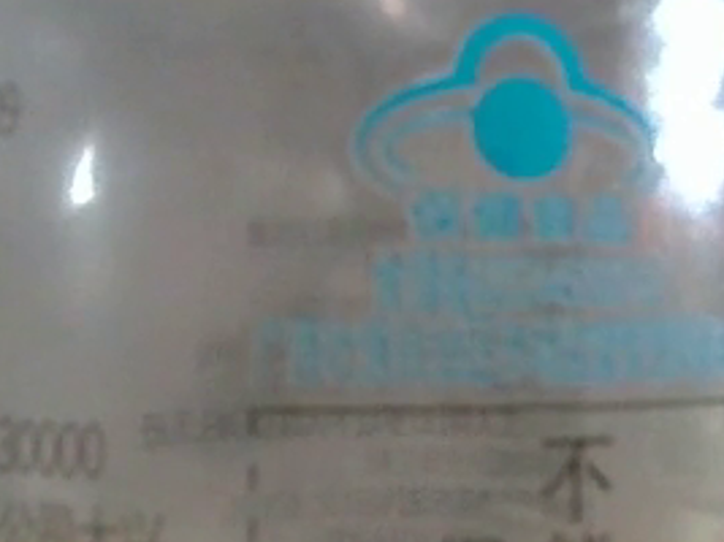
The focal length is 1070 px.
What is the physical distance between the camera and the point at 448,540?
5.0 centimetres

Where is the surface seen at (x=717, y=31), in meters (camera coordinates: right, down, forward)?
(0.019, -0.013, 0.058)

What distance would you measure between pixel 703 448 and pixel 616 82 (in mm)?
19

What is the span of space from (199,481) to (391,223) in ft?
0.050

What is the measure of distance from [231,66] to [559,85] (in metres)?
0.016

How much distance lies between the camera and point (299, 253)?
5.1 centimetres

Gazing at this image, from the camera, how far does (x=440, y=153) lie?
0.052m

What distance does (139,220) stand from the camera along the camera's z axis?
5.2 cm

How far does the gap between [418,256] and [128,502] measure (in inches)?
0.71

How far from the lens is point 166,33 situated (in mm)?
53

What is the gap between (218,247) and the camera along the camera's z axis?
5.1cm

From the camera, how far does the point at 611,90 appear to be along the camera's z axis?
0.054m

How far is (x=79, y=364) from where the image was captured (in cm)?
5.1

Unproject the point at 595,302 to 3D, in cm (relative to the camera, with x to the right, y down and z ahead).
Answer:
(1.1, 0.1, 5.3)

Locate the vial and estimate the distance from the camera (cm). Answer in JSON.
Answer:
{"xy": [351, 247], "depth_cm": 5.2}
